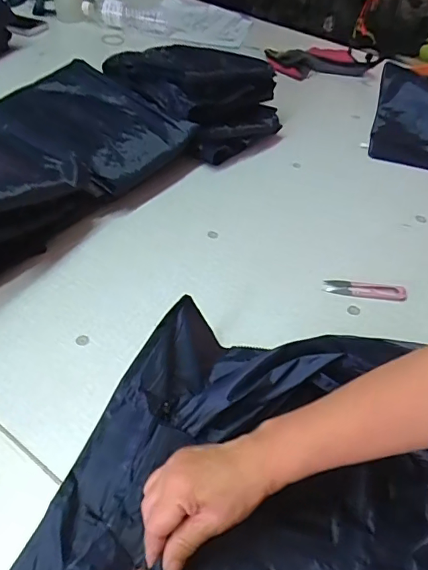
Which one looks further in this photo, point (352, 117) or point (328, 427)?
point (352, 117)

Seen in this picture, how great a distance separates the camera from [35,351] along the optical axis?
512 millimetres

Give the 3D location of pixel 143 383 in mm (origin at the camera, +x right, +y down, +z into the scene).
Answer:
(-67, 93, 446)

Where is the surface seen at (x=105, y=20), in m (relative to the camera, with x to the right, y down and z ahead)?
(-0.280, -0.677, 1.205)

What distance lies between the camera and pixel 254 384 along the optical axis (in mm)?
448

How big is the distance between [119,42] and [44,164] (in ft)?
2.21

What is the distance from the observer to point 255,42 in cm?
118.3

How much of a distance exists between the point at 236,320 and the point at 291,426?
21.6 cm

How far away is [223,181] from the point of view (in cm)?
75.6

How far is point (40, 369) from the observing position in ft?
1.63

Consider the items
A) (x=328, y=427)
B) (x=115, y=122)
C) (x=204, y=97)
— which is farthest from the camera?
(x=204, y=97)

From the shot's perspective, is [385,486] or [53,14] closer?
[385,486]

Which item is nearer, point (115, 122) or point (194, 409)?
point (194, 409)

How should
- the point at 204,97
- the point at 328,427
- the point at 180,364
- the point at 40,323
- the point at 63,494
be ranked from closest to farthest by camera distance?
the point at 328,427
the point at 63,494
the point at 180,364
the point at 40,323
the point at 204,97

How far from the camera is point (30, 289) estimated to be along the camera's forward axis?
57.4cm

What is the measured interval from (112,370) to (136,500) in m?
0.14

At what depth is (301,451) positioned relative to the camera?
353 millimetres

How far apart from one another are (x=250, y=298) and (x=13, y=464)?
0.32 meters

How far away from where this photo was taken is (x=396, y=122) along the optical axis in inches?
36.45

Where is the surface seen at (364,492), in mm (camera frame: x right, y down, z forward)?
(138, 190, 434)

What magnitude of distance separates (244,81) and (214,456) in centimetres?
66.7

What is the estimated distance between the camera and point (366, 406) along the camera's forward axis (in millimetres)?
350

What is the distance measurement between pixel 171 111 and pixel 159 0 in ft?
2.64
